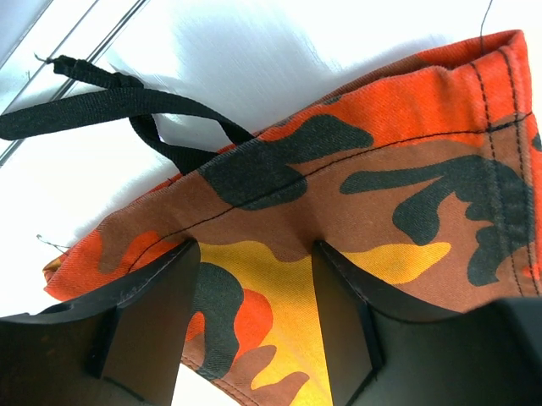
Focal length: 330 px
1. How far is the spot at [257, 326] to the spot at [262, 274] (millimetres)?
37
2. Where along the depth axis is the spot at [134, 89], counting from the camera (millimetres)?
112
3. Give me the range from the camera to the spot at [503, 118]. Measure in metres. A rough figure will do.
0.11
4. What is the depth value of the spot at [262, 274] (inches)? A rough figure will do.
6
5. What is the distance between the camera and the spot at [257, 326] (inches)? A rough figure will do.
7
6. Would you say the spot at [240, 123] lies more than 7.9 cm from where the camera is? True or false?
True.
